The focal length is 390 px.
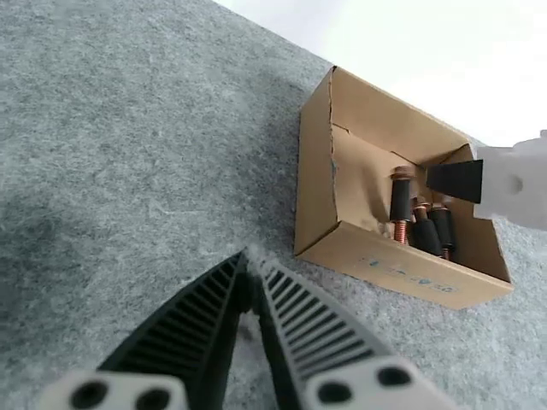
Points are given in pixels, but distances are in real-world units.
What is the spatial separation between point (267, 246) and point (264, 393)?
0.277 ft

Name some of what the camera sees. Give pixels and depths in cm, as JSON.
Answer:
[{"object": "box", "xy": [316, 171], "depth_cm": 26.1}]

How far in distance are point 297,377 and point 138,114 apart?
0.216 m

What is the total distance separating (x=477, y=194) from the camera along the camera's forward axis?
0.232 metres

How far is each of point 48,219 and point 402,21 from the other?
1.117ft

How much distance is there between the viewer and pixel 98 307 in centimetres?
18.1

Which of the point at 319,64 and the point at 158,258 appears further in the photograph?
the point at 319,64

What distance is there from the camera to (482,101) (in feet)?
1.407

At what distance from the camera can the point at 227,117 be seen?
0.947 ft

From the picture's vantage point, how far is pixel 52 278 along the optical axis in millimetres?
178

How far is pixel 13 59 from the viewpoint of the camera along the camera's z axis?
22.6 cm

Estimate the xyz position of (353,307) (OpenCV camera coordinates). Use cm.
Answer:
(5.3, 6.7, 25.3)

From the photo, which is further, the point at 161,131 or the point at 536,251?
the point at 536,251

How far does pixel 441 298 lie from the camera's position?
283 millimetres

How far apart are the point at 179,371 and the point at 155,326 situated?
17 mm

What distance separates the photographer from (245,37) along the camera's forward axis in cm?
35.5

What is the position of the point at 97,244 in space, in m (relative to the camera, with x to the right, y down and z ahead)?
(-0.088, 0.020, 0.195)

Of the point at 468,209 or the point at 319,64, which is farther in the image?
the point at 319,64
